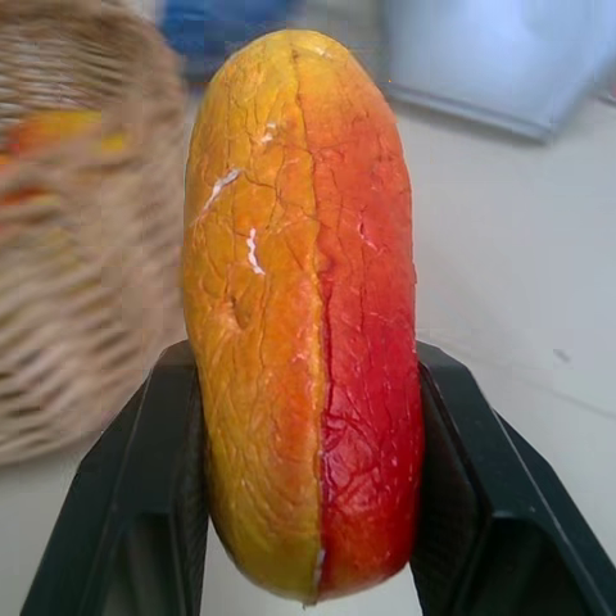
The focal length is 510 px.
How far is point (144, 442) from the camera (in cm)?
6.1
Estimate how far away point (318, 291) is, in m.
0.062
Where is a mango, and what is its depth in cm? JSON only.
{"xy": [298, 256], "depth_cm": 6.4}
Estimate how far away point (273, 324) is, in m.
0.063
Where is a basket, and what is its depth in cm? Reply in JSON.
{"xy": [4, 343], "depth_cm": 13.4}
